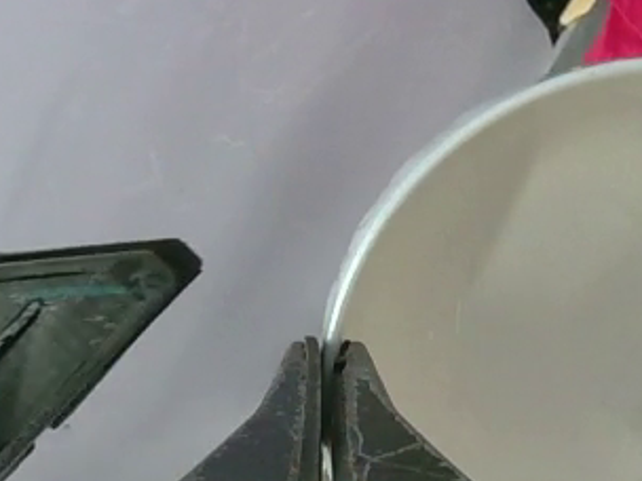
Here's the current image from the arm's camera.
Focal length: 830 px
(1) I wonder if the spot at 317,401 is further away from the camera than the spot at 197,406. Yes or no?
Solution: No
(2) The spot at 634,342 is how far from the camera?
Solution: About 18.3 cm
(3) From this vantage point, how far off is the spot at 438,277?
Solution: About 16.5 cm
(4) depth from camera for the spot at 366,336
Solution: About 15.6 cm
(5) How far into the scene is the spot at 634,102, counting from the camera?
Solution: About 14.9 cm
